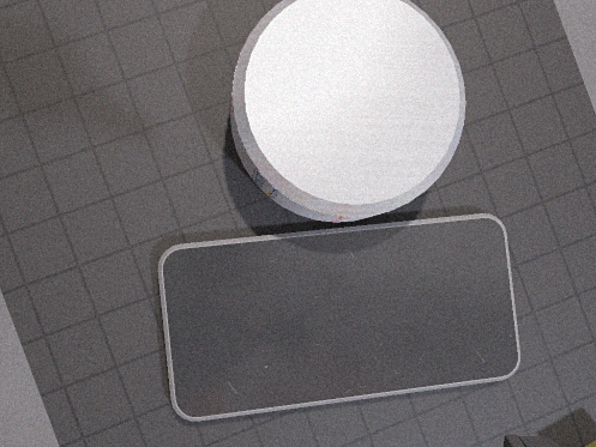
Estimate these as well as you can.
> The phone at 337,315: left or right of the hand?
right
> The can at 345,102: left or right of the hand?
right
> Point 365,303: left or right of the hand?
right
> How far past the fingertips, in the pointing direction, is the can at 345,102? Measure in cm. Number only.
12.1
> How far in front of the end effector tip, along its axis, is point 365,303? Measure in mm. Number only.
126
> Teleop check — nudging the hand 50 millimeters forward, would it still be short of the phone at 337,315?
Yes
